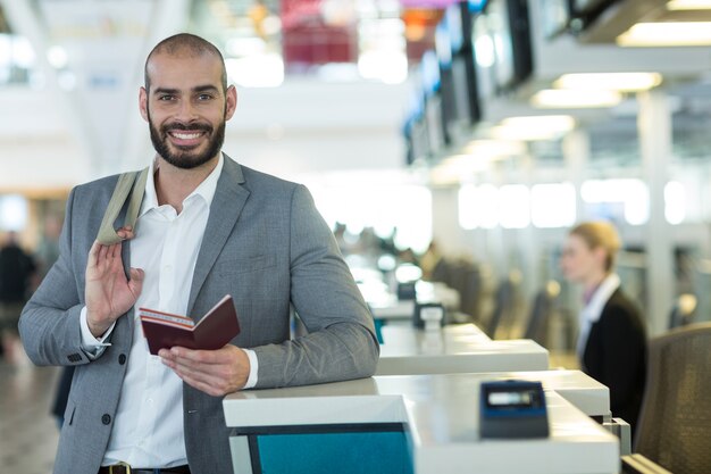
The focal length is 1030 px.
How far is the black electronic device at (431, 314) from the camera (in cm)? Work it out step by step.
Opposite edges: (413, 316), (445, 316)
Actual span ≈ 10.6 cm
Span in the image = 445 - 413 = 32 px
Depth = focal length × actual span / span in the image = 1030 × 10.6 / 32 = 341.2 cm
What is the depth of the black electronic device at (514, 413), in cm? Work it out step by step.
Opposite edges: (478, 409), (547, 409)
Actual span ≈ 10.6 cm
Span in the image = 547 - 478 = 69 px
Depth = focal length × actual span / span in the image = 1030 × 10.6 / 69 = 158.2 cm
